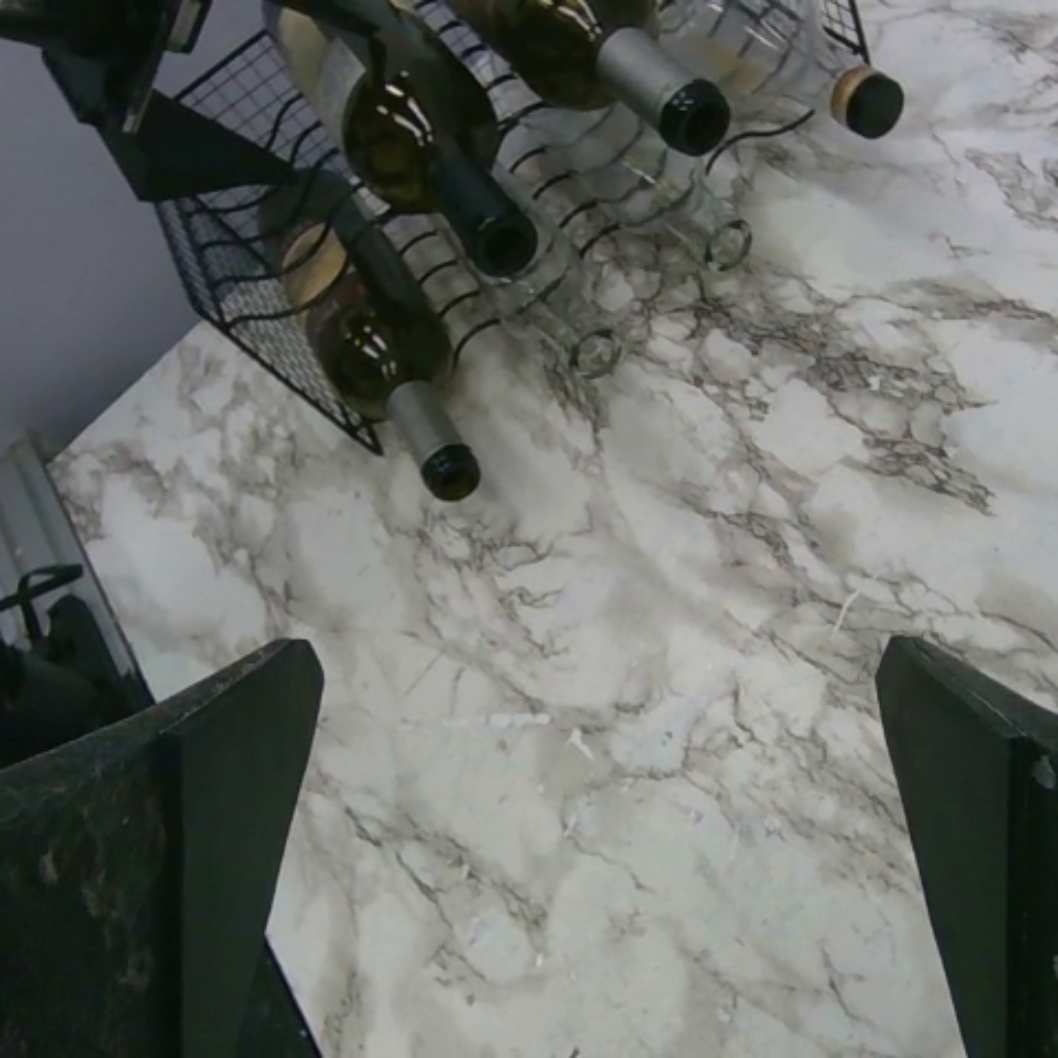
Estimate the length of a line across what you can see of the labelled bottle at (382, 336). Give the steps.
Actual size ≈ 6.7 cm
Opposite edges: (323, 368), (430, 311)
Size in the image = √((430 − 323)² + (368 − 311)²) = 121 px
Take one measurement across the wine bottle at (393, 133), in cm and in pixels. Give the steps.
Actual size ≈ 7.1 cm
Opposite edges: (348, 163), (475, 80)
Size in the image = √((475 − 348)² + (163 − 80)²) = 152 px
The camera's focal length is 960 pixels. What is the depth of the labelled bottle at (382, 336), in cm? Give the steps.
Depth = focal length × actual size ÷ size in the image = 960 × 6.7 ÷ 121 = 53.2 cm
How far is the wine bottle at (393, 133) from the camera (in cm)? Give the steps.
Depth = focal length × actual size ÷ size in the image = 960 × 7.1 ÷ 152 = 44.8 cm
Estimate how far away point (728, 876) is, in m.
0.388
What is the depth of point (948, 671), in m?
0.122
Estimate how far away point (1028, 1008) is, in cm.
9.5
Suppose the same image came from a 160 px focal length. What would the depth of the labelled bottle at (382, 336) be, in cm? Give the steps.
Depth = focal length × actual size ÷ size in the image = 160 × 6.7 ÷ 121 = 8.9 cm
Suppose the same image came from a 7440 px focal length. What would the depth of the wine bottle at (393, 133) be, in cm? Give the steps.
Depth = focal length × actual size ÷ size in the image = 7440 × 7.1 ÷ 152 = 347.5 cm
